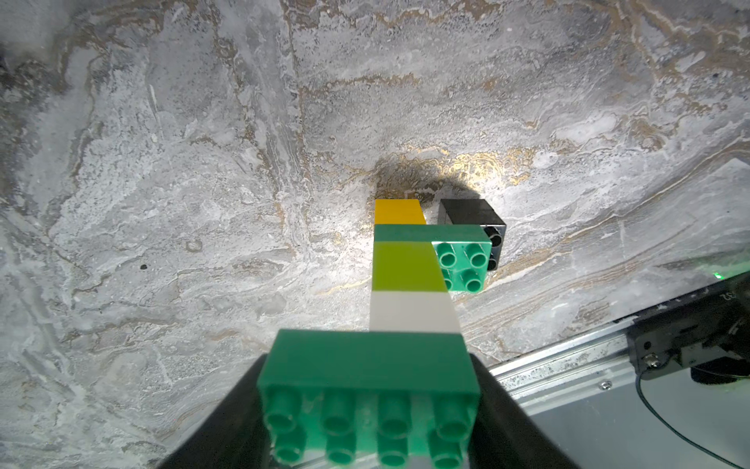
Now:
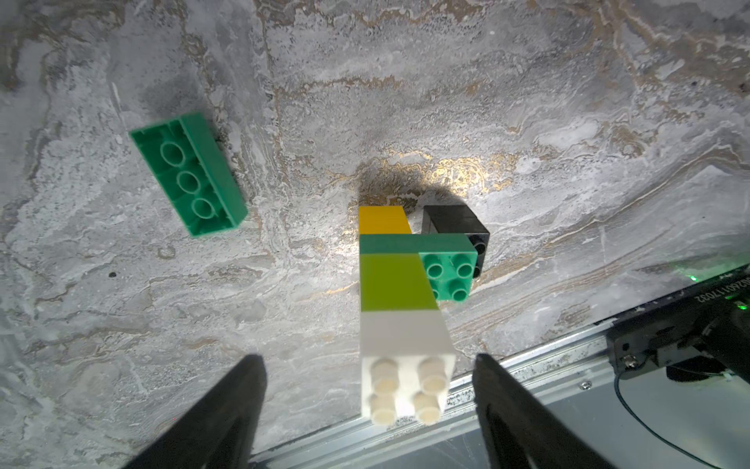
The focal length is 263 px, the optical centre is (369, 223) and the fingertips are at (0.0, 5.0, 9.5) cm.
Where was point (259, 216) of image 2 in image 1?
[282, 211]
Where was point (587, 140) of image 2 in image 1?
[605, 133]
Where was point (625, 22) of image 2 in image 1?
[644, 15]
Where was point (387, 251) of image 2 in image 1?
[400, 240]
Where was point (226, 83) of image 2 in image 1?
[254, 83]
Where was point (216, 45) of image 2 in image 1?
[246, 48]
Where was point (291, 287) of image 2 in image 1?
[310, 280]
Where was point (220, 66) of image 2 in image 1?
[249, 67]
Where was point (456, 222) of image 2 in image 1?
[471, 214]
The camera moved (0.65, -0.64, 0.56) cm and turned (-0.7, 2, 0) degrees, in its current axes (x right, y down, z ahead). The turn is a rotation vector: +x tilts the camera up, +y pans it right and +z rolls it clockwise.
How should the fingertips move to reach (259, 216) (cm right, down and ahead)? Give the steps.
Match in image 1: (282, 211)
Lens distortion: small, but non-square pixels can throw off triangulation
Estimated depth: about 18.9 cm
Right of the camera = (x - centre x) * depth / focal length = (259 - 369) * 18.9 / 263 = -7.9 cm
Down from the camera = (y - centre y) * depth / focal length = (216 - 223) * 18.9 / 263 = -0.5 cm
From the fingertips = (right, down, depth) - fingertips = (-7.9, -0.5, 18.9) - (0.0, 5.0, 9.5) = (-7.9, -5.5, 9.4) cm
Is that point where the fingertips would close? no
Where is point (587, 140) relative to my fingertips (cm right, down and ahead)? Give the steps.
Match in image 1: (605, 133)
Lens distortion: small
Without the rotation = (605, 133) rotated by (0.7, -2, 0) degrees = (590, 132)
Parallax in y = 132 - 140 = -8 px, too small to triangulate
Estimated depth: about 17.8 cm
Right of the camera: about 14.8 cm
Down from the camera: about -5.3 cm
From the fingertips = (right, down, depth) - fingertips = (14.8, -5.3, 17.8) - (0.0, 5.0, 9.5) = (14.8, -10.3, 8.3) cm
Is that point where the fingertips would close? no
